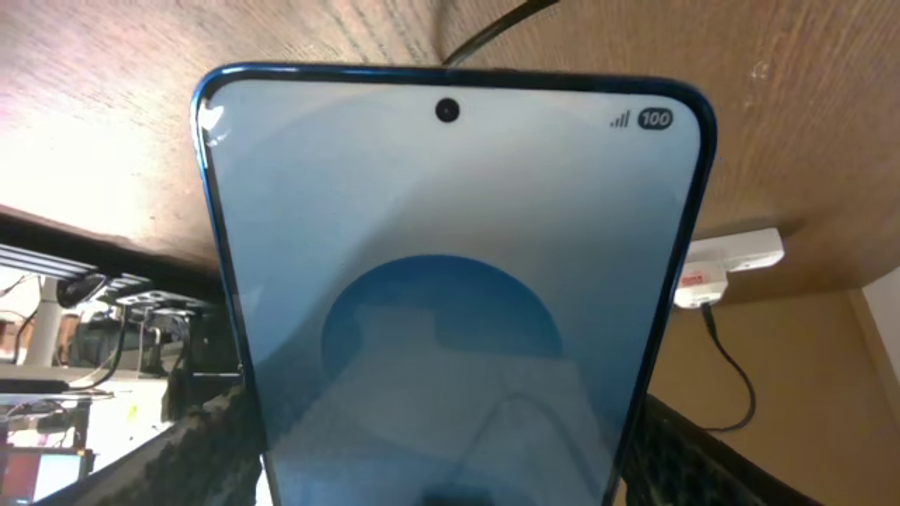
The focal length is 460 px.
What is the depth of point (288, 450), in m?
0.090
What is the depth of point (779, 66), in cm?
22.3
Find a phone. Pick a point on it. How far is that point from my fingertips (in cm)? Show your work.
Where the fingertips would meet: at (446, 415), depth ≈ 9.5 cm
Phone: at (454, 205), depth ≈ 6.6 cm
Forward = object depth - fingertip depth = 6.6 - 9.5 = -2.9 cm
Right of the fingertips ≈ 0.2 cm
Down from the fingertips ≈ -4.1 cm
Distance = √(forward² + right² + down²) = √((-2.9)² + 0.2² + (-4.1)²) = 5.0 cm
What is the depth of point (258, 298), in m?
0.075
